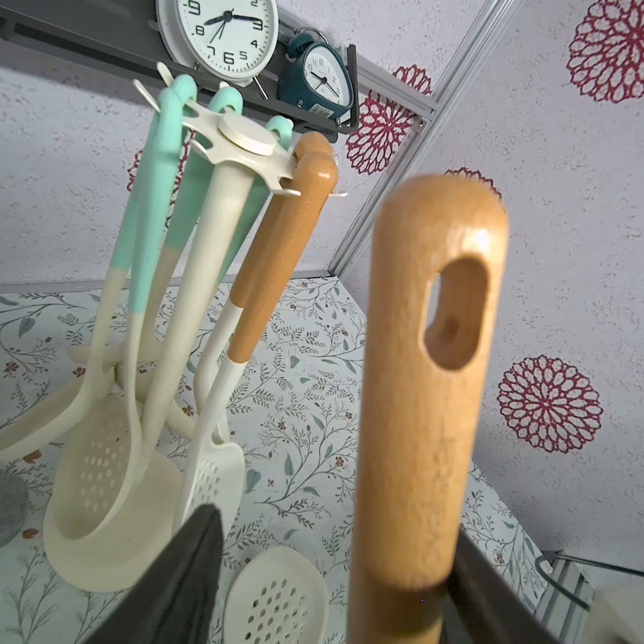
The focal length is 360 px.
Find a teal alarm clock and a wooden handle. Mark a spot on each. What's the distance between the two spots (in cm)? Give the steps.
Teal alarm clock: pixel (315, 85), depth ≈ 45.0 cm
Wooden handle: pixel (315, 178), depth ≈ 16.6 cm
Difference across the image ≈ 20.7 cm
Depth difference = 45.0 - 16.6 = 28.4 cm
Distance = sqrt(difference across the image^2 + depth difference^2) = sqrt(20.7^2 + 28.4^2) = 35.1 cm
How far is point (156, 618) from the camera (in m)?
0.060
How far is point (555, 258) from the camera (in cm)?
64.6
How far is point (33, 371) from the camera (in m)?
0.438
